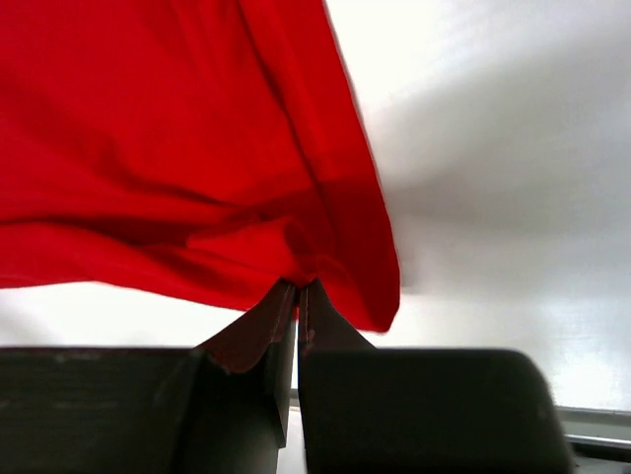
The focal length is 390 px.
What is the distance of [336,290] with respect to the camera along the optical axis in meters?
0.20

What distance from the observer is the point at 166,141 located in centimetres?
18.6

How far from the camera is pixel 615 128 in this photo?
0.12m

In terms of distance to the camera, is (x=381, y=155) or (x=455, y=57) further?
(x=381, y=155)

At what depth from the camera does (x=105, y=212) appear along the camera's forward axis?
23.8 cm

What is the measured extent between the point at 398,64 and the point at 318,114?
0.04m

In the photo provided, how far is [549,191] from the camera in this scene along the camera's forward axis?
14.4 centimetres

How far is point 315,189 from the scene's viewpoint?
0.17 m

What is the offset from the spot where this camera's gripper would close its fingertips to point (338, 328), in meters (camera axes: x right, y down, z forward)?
(0.012, 0.004, -0.058)

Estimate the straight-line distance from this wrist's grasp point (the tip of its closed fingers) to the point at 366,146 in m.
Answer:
0.06

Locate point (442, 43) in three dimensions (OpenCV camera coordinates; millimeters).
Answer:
(40, -63, 122)

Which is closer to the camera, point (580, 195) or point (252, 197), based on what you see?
point (580, 195)

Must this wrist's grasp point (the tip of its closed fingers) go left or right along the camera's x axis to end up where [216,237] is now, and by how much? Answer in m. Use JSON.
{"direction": "left", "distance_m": 0.046}

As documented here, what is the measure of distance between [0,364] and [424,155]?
0.14 meters

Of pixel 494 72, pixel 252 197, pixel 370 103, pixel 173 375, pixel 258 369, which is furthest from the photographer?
pixel 252 197

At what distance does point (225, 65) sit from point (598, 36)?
12.2cm

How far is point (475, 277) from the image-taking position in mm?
187

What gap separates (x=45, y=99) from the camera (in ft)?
0.63

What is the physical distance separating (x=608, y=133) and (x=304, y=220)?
120mm

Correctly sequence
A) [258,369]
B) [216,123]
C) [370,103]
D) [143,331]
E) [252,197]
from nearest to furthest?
[258,369] < [370,103] < [216,123] < [252,197] < [143,331]

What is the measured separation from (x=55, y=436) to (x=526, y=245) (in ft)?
0.58

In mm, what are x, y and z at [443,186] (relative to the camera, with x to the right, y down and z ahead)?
(52, -23, 158)

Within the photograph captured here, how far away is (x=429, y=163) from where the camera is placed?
6.01 inches

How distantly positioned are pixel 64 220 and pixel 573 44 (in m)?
0.29

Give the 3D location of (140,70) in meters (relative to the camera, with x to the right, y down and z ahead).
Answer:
(-0.075, -0.073, 0.163)

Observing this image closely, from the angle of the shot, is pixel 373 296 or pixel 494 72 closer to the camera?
pixel 494 72

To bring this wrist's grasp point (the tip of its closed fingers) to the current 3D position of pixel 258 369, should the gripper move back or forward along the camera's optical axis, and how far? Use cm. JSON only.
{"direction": "back", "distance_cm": 8.8}
